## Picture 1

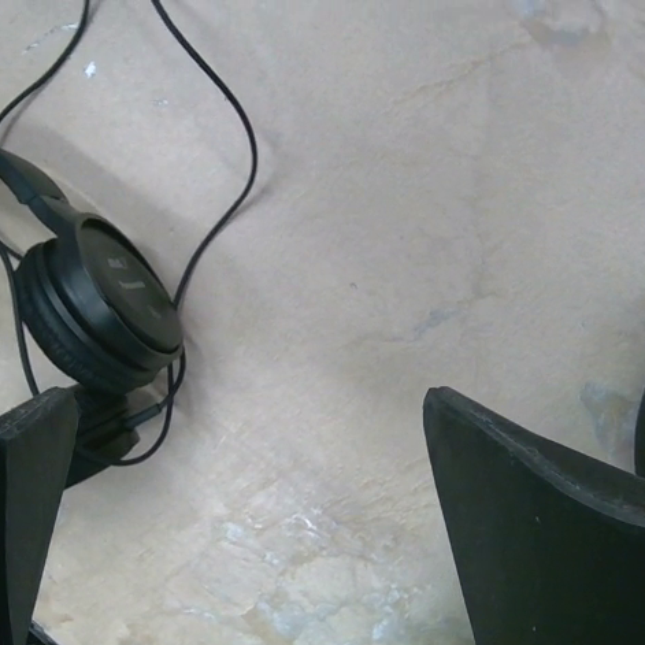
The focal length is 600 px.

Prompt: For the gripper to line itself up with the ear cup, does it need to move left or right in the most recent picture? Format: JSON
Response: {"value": "left"}

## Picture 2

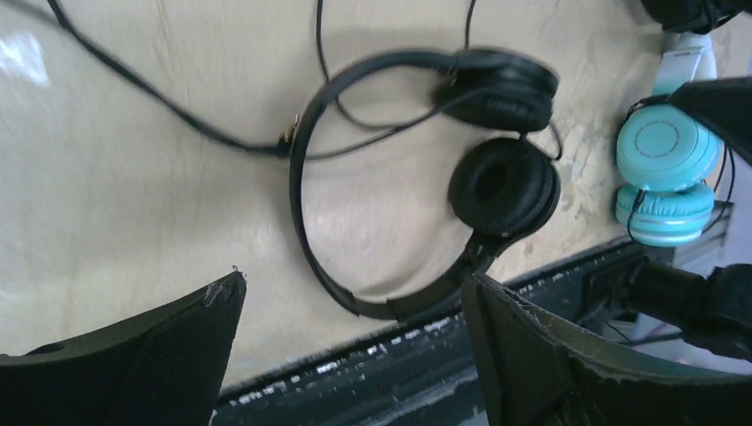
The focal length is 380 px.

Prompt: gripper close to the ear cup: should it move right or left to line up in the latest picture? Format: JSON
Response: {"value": "right"}

